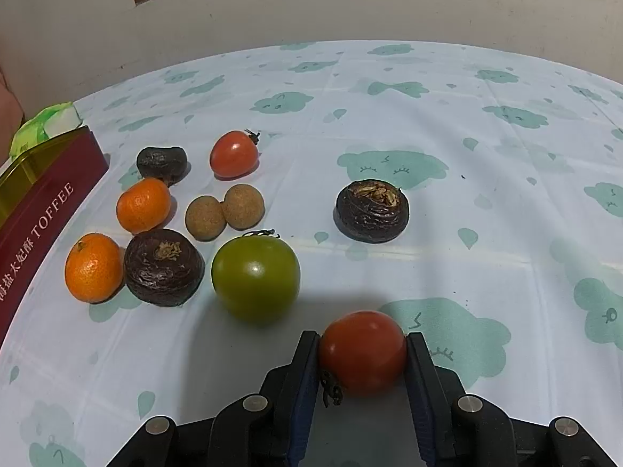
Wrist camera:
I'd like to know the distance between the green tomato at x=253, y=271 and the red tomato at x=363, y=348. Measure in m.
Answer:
0.051
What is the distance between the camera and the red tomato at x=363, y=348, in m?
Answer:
0.105
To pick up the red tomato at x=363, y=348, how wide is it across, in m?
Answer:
0.030
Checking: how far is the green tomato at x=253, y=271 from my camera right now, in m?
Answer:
0.122
